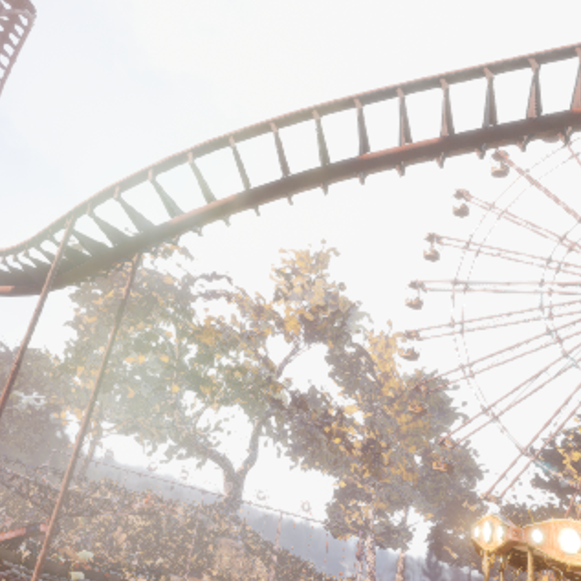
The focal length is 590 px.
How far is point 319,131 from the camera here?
1258 centimetres

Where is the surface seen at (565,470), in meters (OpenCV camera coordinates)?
(23.86, 15.43, 59.24)

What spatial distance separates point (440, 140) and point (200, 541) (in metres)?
46.5

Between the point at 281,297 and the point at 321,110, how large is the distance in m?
63.5

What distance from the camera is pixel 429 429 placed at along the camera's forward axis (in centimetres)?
8303

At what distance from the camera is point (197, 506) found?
59.6 metres

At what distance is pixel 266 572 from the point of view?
5126cm

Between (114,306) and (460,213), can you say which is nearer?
(114,306)

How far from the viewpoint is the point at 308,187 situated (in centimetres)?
1435

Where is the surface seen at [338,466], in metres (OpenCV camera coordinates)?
(5.26, 21.44, 78.55)

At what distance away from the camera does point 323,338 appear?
68420mm

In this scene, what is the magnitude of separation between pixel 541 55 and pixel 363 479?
7851 centimetres

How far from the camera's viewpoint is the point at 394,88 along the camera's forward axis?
41.6 ft

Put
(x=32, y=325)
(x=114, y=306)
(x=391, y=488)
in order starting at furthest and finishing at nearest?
(x=391, y=488)
(x=114, y=306)
(x=32, y=325)

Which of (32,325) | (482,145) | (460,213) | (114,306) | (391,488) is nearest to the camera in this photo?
(32,325)

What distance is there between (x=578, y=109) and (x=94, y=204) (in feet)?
35.4

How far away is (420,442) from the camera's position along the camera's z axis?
270 feet

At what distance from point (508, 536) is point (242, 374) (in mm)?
47896

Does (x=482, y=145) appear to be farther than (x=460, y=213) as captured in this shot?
No

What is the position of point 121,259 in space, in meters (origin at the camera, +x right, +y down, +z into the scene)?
(-4.42, -0.85, 14.78)

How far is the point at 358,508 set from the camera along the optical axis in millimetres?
83096

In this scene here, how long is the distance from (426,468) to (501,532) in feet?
237

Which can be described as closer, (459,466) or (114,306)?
(114,306)
